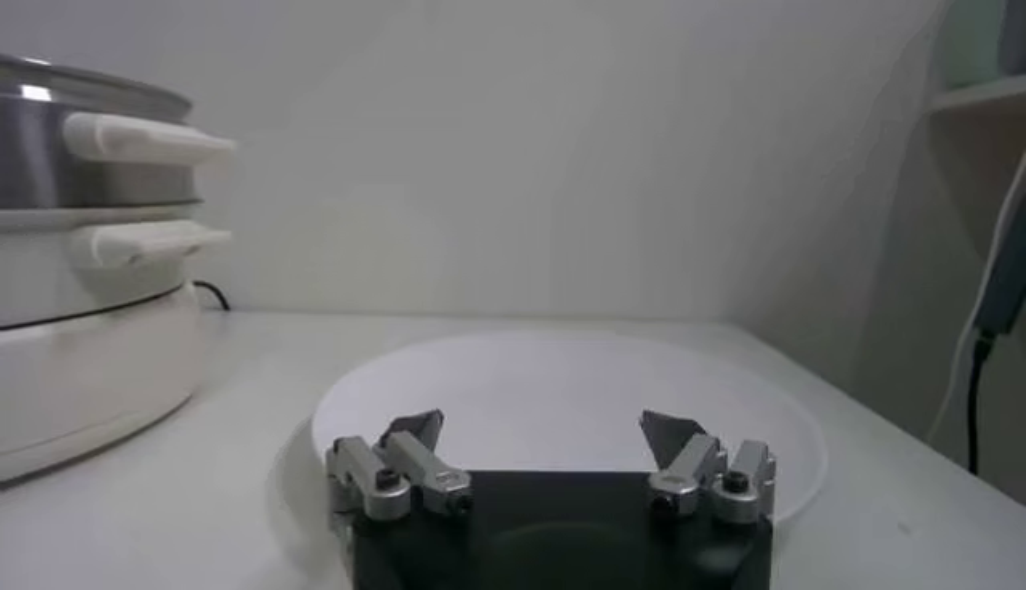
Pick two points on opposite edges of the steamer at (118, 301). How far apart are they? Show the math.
Physical size ~ 21.7 cm
Edges: (118, 77), (118, 440)
Size in pixels = 440 - 77 = 363 px
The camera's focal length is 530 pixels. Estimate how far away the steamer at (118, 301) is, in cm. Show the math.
Depth = focal length * physical size / size in pixels = 530 * 21.7 / 363 = 31.7 cm
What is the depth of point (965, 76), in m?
0.59
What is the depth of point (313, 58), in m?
0.61
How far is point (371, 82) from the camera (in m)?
0.61
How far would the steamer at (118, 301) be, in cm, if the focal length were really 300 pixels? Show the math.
Depth = focal length * physical size / size in pixels = 300 * 21.7 / 363 = 17.9 cm
